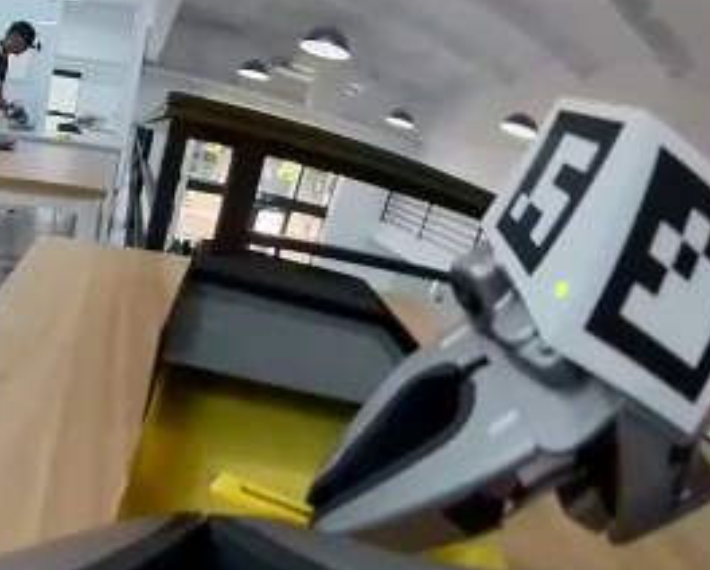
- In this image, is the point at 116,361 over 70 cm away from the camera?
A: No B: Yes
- A: No
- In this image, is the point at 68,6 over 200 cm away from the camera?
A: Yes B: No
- A: Yes
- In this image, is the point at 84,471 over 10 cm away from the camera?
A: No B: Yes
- B: Yes
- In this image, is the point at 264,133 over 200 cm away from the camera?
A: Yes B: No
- B: No
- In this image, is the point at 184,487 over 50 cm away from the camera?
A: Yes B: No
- B: No
